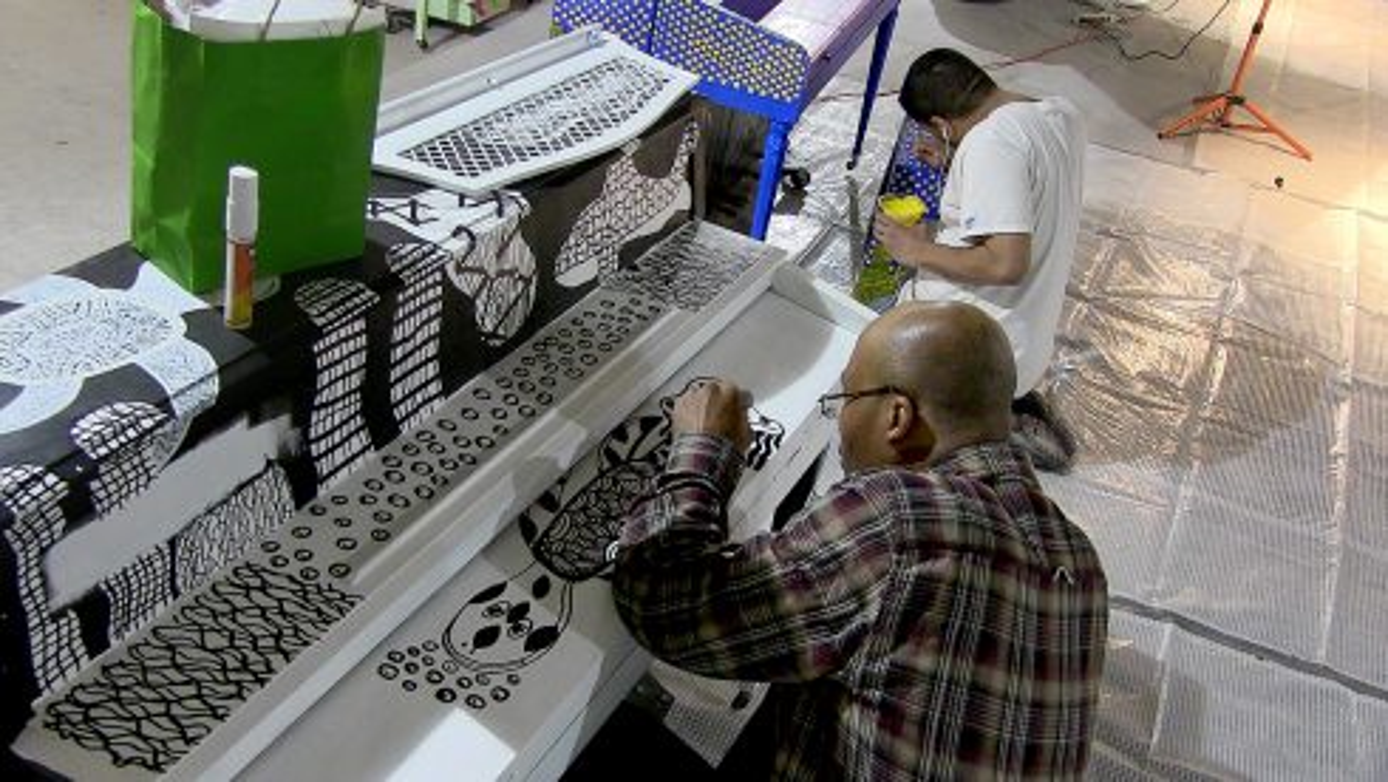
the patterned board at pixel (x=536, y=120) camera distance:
2.790m
